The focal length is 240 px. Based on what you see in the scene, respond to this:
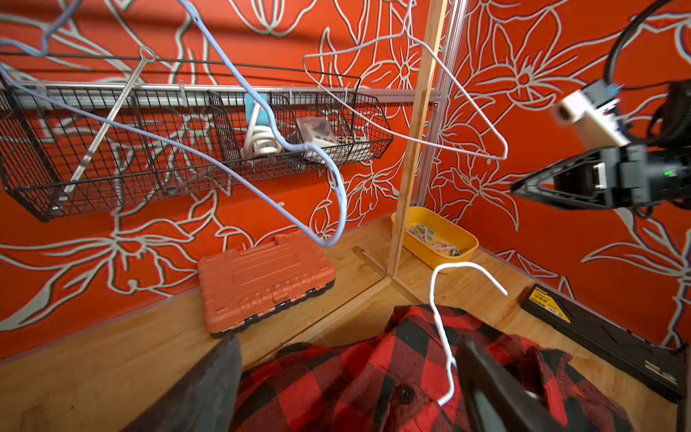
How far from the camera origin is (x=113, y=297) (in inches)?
19.21

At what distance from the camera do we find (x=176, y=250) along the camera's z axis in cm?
52.9

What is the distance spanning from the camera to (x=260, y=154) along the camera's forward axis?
14.03 inches

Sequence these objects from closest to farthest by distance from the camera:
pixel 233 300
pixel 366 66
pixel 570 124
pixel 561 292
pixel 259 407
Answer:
1. pixel 259 407
2. pixel 570 124
3. pixel 233 300
4. pixel 366 66
5. pixel 561 292

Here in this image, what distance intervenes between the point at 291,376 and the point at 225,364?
22.8 cm

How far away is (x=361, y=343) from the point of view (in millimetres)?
314

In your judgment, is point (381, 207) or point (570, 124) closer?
point (570, 124)

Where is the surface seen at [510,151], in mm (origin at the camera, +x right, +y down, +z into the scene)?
(475, -161, 718)

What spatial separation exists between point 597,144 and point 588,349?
0.433 m

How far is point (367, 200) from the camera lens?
84.6cm

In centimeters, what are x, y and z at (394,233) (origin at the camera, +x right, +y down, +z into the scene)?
(10.4, 5.3, 55.3)

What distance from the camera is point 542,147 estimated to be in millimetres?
653

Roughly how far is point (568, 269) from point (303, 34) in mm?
872

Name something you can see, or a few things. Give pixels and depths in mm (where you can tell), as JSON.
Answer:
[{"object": "yellow bin", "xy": [463, 239], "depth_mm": 726}, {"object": "white hanger", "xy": [443, 337]}, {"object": "red-and-black long-sleeve shirt", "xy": [337, 377], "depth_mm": 273}]

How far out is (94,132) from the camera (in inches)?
15.05

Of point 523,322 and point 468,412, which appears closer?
point 468,412

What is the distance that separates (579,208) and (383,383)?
0.995 ft

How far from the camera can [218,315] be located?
1.446 feet
